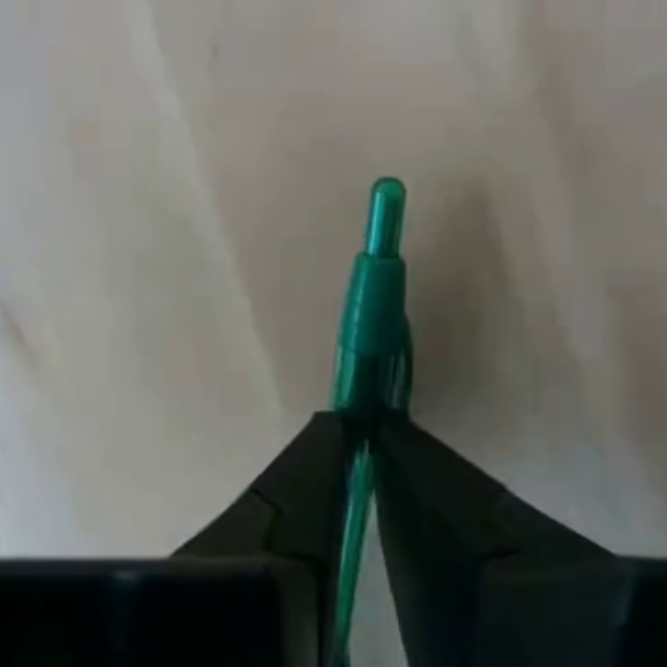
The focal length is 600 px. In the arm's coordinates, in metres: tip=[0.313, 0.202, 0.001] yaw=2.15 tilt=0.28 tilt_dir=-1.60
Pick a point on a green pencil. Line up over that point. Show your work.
Green pencil: at (367, 317)
Where the gripper would land: (378, 421)
Offset right in the image ≈ 0.001 m
Offset up in the image ≈ 0.023 m
Image right, in the arm's axes = (cos(yaw), sin(yaw)) = (cos(2.15), sin(2.15)) = (-0.547, 0.837)
Image up, in the arm's axes = (-sin(yaw), cos(yaw)) = (-0.837, -0.547)
Move = offset right × image right + offset up × image up = 0.001 × (-0.547, 0.837) + 0.023 × (-0.837, -0.547) = (-0.020, -0.012) m
New position = tip + move = (0.313, 0.202) + (-0.020, -0.012) = (0.293, 0.190) m
Length of the move = √((-0.020)² + (-0.012)²) = 0.023 m
Lined up already (within 0.02 m)? 0.023 ≥ 0.02, so no
